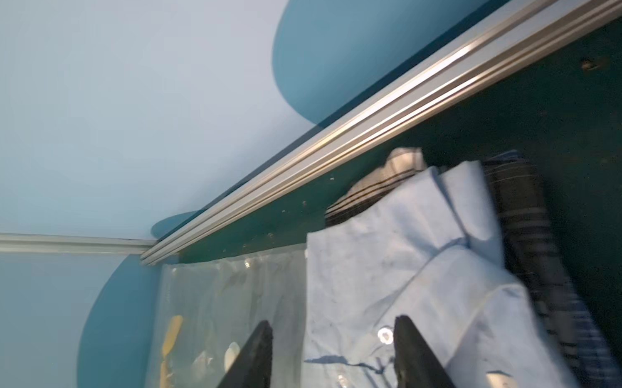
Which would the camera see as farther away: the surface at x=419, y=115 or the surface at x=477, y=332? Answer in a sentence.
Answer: It would be the surface at x=419, y=115.
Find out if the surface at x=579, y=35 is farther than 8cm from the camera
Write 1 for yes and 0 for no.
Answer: 1
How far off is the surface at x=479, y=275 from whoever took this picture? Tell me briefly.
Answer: Looks like 16.5cm.
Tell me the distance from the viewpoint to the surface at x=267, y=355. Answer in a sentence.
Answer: It's 8.5cm away.
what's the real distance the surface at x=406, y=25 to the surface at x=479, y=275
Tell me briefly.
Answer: Roughly 17.4cm in a straight line.
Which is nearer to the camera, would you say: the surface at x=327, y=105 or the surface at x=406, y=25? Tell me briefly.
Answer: The surface at x=406, y=25, it seems.
